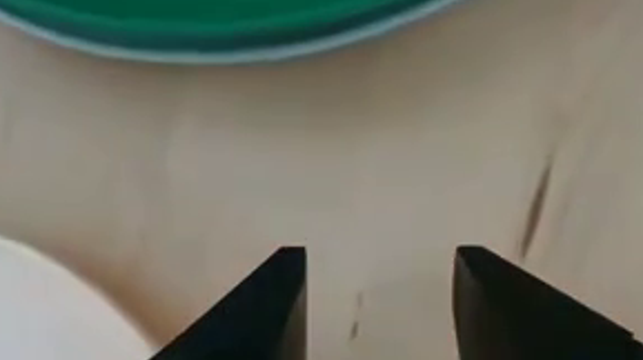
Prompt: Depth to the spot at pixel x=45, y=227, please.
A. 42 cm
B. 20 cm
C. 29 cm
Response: B

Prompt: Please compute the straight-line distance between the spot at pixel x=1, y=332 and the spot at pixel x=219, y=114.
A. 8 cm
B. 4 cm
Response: A

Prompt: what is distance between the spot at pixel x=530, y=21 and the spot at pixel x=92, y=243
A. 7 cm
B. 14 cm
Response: B

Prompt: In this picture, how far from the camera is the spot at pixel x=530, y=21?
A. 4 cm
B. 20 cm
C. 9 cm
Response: B

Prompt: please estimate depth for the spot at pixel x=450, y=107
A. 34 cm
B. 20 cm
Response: B

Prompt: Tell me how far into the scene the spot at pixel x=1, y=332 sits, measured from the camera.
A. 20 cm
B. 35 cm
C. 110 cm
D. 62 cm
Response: A

